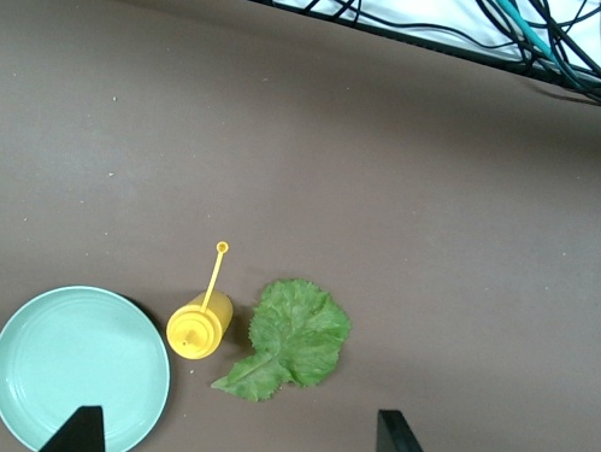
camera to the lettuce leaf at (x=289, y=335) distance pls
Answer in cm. Roughly 52.2 cm from the viewpoint.
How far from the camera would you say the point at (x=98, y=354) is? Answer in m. The point at (x=98, y=354) sits about 0.512 m away.
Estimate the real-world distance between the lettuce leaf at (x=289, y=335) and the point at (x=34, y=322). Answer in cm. ~28.9 cm
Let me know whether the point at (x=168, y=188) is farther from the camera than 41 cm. yes
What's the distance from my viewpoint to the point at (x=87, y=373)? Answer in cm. I'd say 50.9 cm.
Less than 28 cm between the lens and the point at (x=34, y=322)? no
